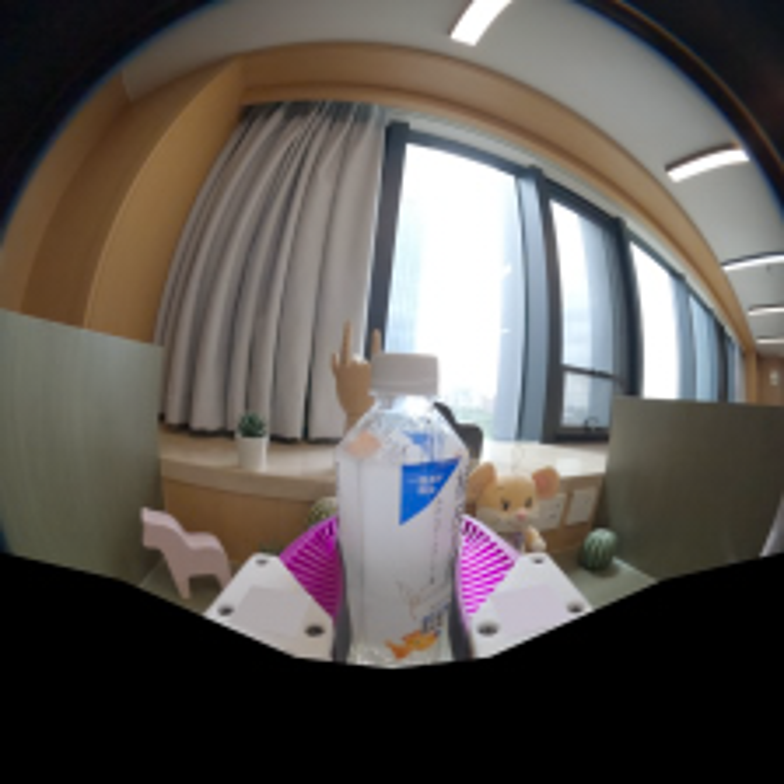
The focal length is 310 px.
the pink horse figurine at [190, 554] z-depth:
32.6 cm
